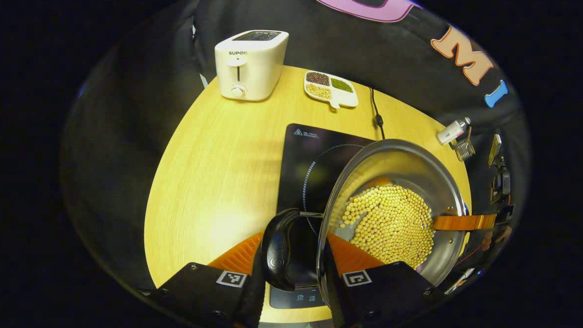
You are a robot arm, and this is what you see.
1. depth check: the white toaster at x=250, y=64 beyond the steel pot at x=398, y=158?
Yes
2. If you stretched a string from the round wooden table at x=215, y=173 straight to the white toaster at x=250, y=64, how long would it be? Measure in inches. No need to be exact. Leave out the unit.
9
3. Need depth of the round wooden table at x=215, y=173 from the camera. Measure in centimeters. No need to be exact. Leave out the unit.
24
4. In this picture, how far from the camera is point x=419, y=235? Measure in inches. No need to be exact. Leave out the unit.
7
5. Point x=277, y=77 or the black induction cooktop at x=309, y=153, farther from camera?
point x=277, y=77
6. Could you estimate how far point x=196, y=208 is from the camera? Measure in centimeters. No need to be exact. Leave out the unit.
20
